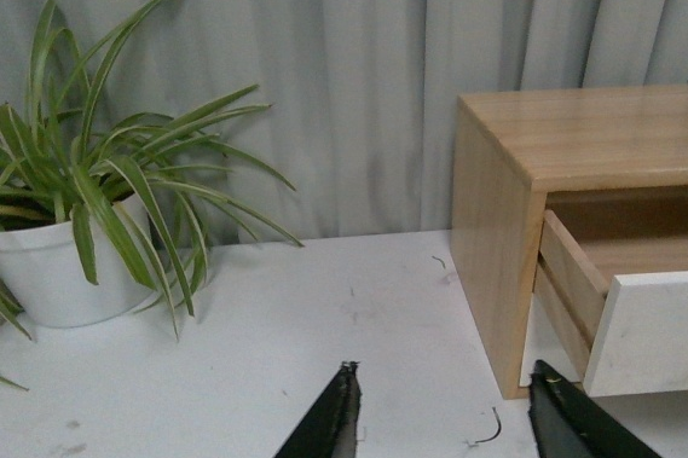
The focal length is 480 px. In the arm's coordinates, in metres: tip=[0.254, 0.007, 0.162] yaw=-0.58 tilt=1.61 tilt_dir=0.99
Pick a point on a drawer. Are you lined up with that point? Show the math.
Drawer: pixel (677, 328)
Where the gripper would land if lowered straight down: below the picture
Error right in the picture: about 0.143 m
Error up in the picture: about 0.120 m
Picture right, in the arm's axes = (cos(yaw), sin(yaw)) = (cos(-0.58), sin(-0.58)) = (0.836, -0.548)
Picture up, in the arm's axes = (-sin(yaw), cos(yaw)) = (0.548, 0.836)
Move = error right * picture right + error up * picture up = 0.143 * (0.836, -0.548) + 0.120 * (0.548, 0.836) = (0.185, 0.022) m
Goal = tip + move = (0.254, 0.007) + (0.185, 0.022) = (0.439, 0.029) m
Distance to move = sqrt(0.185^2 + 0.022^2) = 0.186 m
Lined up (within 0.02 m)? 0.186 >= 0.02, so no
